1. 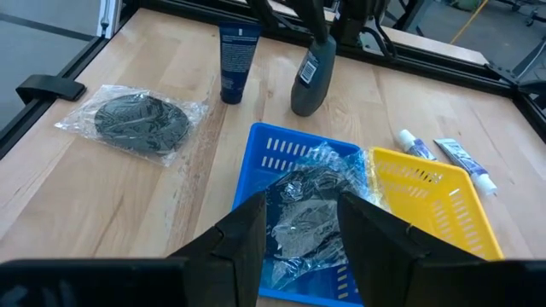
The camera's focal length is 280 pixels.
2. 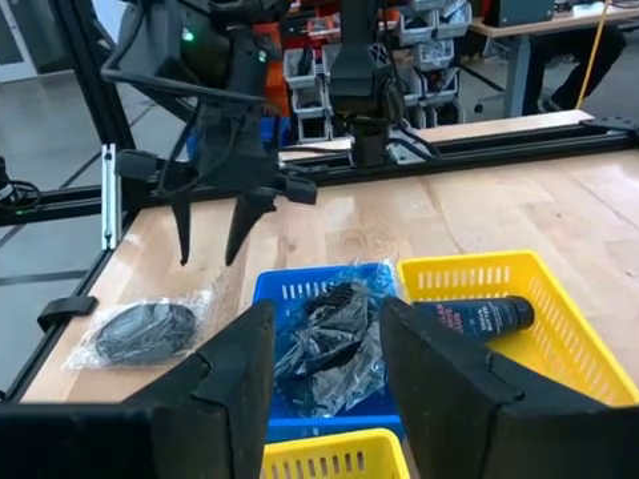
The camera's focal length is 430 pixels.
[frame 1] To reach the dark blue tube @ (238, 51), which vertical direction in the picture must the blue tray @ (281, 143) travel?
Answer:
up
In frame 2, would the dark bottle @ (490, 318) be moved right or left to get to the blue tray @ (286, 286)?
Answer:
left
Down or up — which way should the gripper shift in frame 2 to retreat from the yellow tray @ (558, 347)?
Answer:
up
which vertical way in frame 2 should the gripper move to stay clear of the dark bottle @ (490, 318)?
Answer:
up
